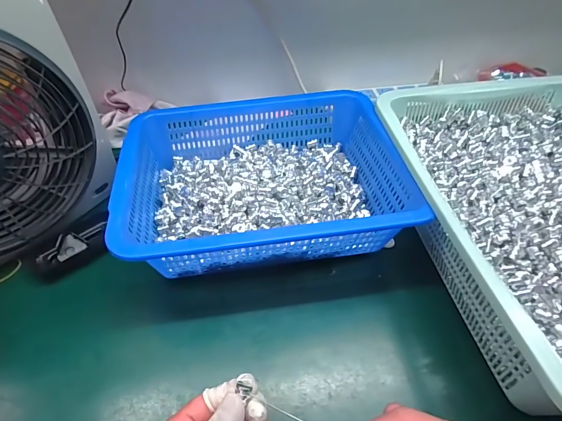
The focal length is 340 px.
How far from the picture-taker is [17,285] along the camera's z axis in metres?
0.406

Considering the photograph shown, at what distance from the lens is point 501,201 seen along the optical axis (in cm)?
41.4

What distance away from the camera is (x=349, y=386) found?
1.114ft

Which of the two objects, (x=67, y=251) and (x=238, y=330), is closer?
(x=238, y=330)

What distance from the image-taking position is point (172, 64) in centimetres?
61.7

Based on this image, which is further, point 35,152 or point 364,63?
point 364,63

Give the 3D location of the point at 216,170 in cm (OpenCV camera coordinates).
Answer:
(-8.7, -5.3, 44.6)

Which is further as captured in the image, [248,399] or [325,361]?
[325,361]

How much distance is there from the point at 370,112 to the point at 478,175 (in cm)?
16.1

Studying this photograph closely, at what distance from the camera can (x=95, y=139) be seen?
1.425ft

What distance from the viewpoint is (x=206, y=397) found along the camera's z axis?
0.286 m

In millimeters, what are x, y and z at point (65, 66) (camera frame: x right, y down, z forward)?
(-249, -166, 374)

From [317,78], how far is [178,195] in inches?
18.28

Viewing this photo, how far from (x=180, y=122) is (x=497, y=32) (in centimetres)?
59.6

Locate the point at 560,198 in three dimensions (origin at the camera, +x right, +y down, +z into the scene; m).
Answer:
(0.311, -0.013, 0.403)

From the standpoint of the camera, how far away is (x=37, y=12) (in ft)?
1.123

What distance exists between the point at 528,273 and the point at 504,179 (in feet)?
0.481

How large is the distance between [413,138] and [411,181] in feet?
0.450

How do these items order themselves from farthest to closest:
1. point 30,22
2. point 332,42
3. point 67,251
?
point 332,42, point 67,251, point 30,22

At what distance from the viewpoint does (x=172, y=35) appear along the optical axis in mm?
591

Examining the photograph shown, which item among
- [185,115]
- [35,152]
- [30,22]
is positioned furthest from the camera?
[185,115]

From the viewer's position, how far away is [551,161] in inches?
18.95

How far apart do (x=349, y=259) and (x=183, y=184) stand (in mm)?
244
